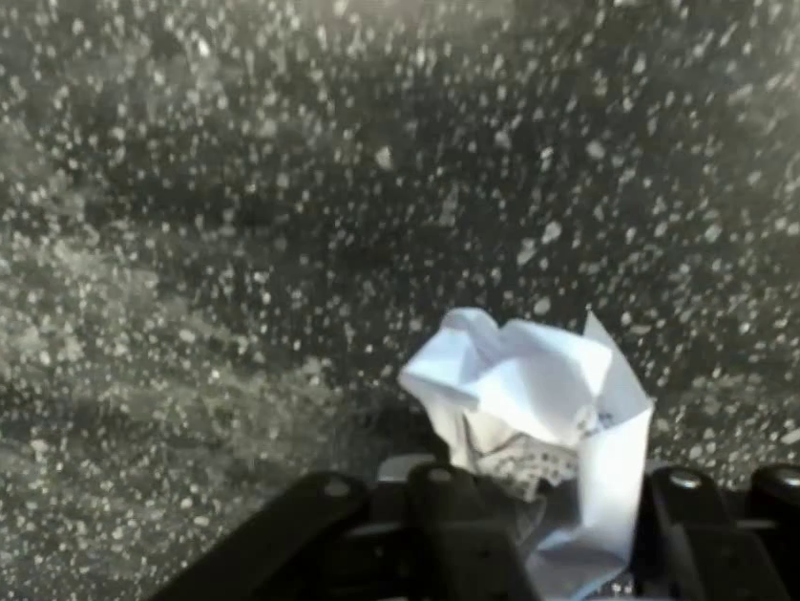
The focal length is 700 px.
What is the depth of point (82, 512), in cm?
19.9
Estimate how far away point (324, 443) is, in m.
0.179
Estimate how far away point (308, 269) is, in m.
0.159
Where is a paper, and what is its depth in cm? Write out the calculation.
Location: (526, 388)
Endpoints: (486, 475), (635, 375)
Span in the image = √((635 - 486)² + (475 - 375)²) = 179 px
Physical span ≈ 3.4 cm
Distance from the camera = focal length · physical span / span in the image = 700 · 3.4 / 179 = 13.3 cm
